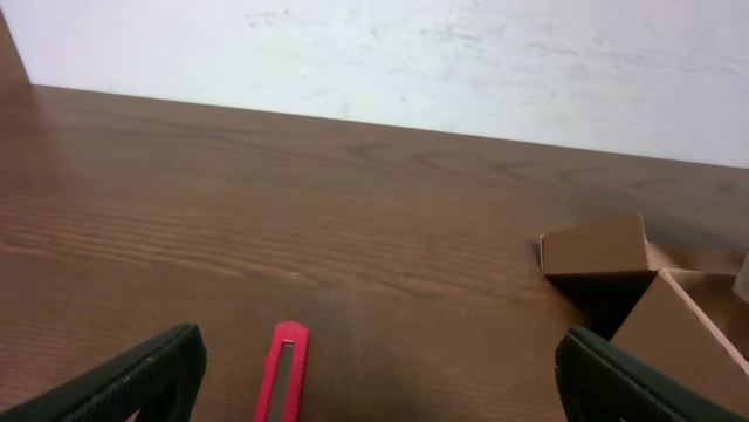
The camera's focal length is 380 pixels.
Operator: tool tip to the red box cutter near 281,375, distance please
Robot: I estimate 17.5 cm.
